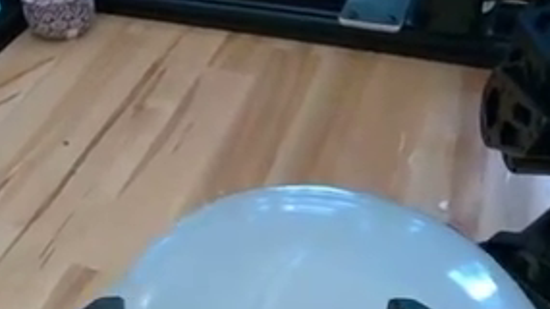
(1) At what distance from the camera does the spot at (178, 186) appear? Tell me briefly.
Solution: 40.6 centimeters or so.
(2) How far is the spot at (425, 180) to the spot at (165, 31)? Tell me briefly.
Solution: Roughly 26.1 centimeters in a straight line.
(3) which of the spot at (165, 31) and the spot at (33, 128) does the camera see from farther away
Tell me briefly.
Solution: The farther one is the spot at (165, 31).
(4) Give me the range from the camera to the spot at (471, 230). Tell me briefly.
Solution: The depth is 38.9 centimeters.
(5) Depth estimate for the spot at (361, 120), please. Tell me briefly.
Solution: It's 46.3 centimeters away.
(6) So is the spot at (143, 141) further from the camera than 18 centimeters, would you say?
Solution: yes
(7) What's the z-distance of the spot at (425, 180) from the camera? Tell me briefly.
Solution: The camera is 41.9 centimeters from the spot at (425, 180).
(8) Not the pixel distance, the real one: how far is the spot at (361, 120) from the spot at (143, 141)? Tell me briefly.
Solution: Close to 15.6 centimeters.
